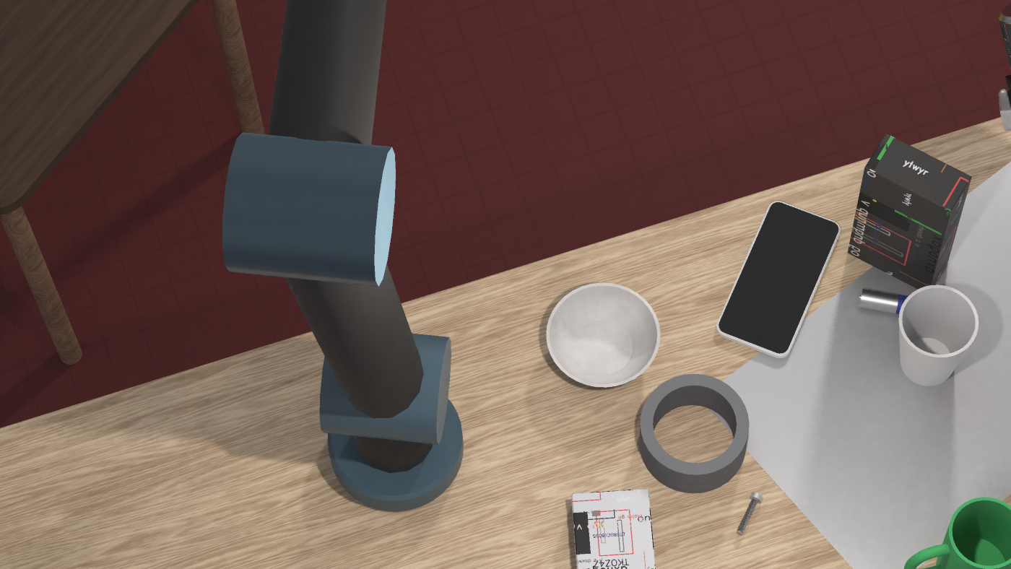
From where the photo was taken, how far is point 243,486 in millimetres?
2572

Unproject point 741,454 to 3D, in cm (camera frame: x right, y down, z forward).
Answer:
(21.4, 15.4, 253.3)

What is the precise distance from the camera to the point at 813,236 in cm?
265.5

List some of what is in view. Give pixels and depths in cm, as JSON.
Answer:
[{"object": "bowl", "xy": [603, 335], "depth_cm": 262.2}]

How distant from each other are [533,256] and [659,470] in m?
1.044

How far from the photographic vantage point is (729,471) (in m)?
2.537

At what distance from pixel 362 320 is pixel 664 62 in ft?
5.465

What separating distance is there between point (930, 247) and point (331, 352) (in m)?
0.652

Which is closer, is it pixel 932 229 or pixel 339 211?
pixel 339 211

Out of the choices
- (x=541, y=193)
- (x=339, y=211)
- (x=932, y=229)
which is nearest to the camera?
(x=339, y=211)

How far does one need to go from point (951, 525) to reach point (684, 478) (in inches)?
9.72

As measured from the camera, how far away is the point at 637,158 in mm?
3611

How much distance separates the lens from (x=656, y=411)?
8.380 feet

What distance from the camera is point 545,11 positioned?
370.6cm

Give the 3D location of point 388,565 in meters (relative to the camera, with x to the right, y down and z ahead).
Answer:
(-0.107, 0.256, 2.536)

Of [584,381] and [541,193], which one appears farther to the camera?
[541,193]

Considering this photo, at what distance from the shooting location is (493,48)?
3.685 m

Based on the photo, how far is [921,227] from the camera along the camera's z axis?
2.530 meters
